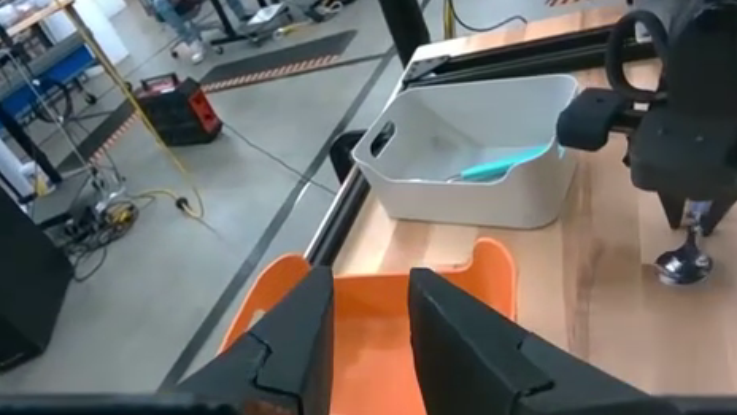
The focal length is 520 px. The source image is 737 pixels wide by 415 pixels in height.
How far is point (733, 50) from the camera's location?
0.249 m

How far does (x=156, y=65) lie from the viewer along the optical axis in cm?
470.9

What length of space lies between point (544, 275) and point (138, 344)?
1.823 meters

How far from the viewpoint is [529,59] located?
0.678 meters

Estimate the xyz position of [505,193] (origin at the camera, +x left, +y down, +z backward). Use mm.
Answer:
(-113, -12, -441)

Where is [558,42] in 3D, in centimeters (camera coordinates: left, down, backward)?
(-24.3, -21.3, -68.1)

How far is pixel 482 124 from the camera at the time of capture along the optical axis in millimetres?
551

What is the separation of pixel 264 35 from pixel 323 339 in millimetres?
4719

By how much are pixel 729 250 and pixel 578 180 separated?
0.450 feet

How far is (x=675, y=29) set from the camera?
0.258 m

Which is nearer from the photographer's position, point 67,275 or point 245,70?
point 67,275

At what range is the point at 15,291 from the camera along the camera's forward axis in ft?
6.597

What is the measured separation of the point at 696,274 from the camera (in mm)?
380

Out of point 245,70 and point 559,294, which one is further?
point 245,70

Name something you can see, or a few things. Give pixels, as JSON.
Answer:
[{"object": "teal spoon", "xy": [509, 161]}]

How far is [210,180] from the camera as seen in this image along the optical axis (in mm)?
2719

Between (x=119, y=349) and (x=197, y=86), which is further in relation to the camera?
(x=197, y=86)

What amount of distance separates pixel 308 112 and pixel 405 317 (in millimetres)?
2634
